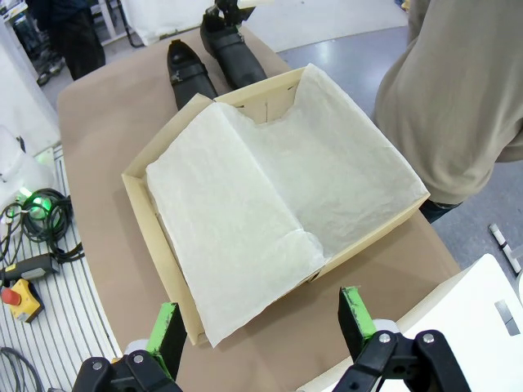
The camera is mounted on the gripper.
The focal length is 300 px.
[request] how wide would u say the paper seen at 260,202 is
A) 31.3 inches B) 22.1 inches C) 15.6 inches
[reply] C
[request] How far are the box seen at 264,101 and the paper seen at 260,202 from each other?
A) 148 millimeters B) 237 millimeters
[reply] B
